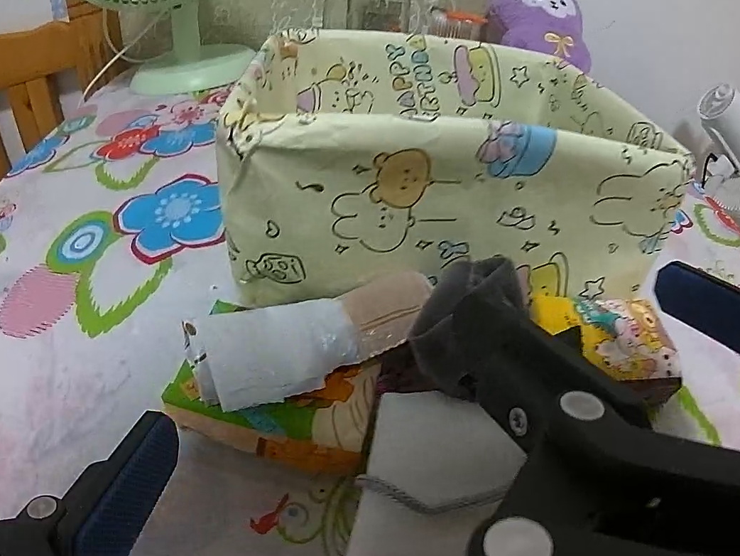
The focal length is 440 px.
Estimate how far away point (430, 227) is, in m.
0.161
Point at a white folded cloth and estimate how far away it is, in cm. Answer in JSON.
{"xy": [420, 478], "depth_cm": 11.9}
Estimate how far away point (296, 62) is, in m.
0.246
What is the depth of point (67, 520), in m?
0.061
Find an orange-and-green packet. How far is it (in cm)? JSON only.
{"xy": [278, 414], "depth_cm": 13.9}
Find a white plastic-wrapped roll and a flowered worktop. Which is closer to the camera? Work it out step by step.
White plastic-wrapped roll: at (270, 350), depth ≈ 14.0 cm
Flowered worktop: at (50, 336), depth ≈ 18.7 cm
Comparison: 14.0 < 18.7
Closer to the camera: white plastic-wrapped roll
